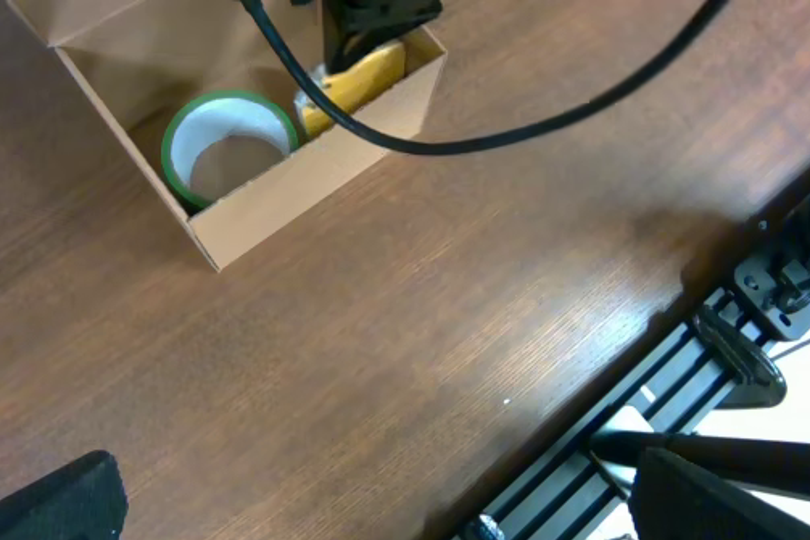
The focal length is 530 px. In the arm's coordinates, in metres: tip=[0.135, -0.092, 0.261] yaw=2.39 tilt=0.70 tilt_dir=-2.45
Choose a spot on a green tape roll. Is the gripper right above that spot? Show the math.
Green tape roll: pixel (226, 144)
Spot straight below the gripper: (338, 433)
Gap right in the image ≈ -0.093 m
Gap up in the image ≈ 0.213 m
Image right, in the arm's axes = (cos(yaw), sin(yaw)) = (cos(2.39), sin(2.39)) = (-0.731, 0.683)
Image up, in the arm's axes = (-sin(yaw), cos(yaw)) = (-0.683, -0.731)
Move = gap right × image right + gap up × image up = -0.093 × (-0.731, 0.683) + 0.213 × (-0.683, -0.731) = (-0.077, -0.219) m
Goal = tip + move = (0.135, -0.092) + (-0.077, -0.219) = (0.058, -0.311) m
Distance to move = √((-0.077)² + (-0.219)²) = 0.232 m
Lined up (within 0.02 m)? 0.232 ≥ 0.02, so no
